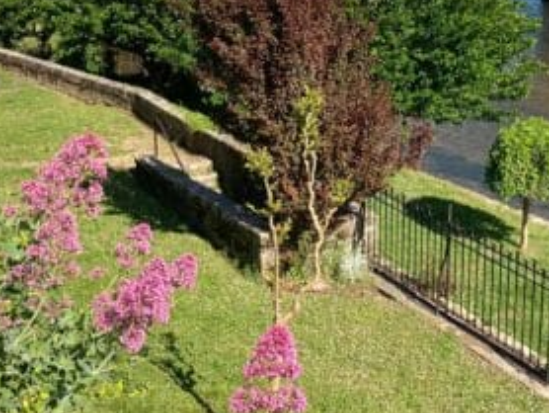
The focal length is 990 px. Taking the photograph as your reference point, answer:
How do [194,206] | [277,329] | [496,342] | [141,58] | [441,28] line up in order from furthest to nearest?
[141,58] > [441,28] > [194,206] > [496,342] > [277,329]

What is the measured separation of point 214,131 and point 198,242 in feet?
10.5

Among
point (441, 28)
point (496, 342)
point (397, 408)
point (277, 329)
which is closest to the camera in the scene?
point (277, 329)

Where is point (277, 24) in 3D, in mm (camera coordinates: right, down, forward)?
(34, -2050, 11144)

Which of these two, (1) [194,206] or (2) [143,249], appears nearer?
(2) [143,249]

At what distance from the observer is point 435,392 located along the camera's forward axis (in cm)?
886

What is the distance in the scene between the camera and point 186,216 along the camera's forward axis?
42.1 ft

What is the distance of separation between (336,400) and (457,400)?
109 centimetres

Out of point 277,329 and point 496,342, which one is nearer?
point 277,329

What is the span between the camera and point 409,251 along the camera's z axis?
1329 centimetres

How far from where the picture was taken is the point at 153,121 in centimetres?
1731

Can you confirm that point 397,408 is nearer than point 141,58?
Yes

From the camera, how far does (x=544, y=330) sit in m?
11.7

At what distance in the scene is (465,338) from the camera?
33.3 ft

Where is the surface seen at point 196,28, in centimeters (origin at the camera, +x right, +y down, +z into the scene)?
(-96, -221, 1235)

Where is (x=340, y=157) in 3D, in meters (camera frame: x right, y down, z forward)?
(0.69, -0.52, 10.34)

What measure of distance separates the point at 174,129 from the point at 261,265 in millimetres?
5820

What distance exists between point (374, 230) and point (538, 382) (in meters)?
4.16

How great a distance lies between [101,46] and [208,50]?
9925mm

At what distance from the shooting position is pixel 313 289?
36.0 feet

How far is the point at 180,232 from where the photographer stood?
12.5 meters

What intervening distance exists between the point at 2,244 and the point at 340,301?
234 inches

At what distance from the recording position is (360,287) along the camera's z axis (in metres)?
11.4
